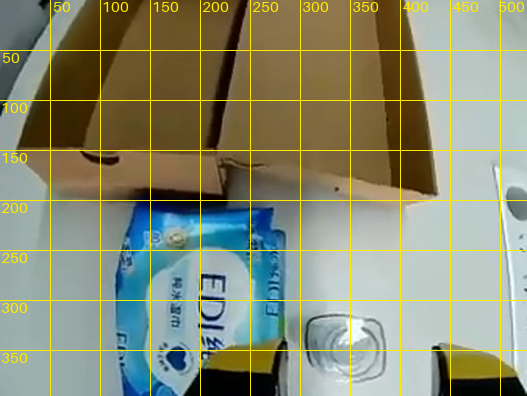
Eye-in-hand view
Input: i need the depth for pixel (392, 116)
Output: 27.1 centimetres
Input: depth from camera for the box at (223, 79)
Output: 29.9 centimetres
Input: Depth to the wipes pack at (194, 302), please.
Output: 20.7 centimetres
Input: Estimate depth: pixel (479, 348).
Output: 22.4 centimetres
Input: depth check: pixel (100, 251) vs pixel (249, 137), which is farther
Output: pixel (100, 251)
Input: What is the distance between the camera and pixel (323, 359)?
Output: 22.7 centimetres
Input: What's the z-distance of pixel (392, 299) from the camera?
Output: 24.0 centimetres
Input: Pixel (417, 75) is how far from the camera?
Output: 25.4 centimetres
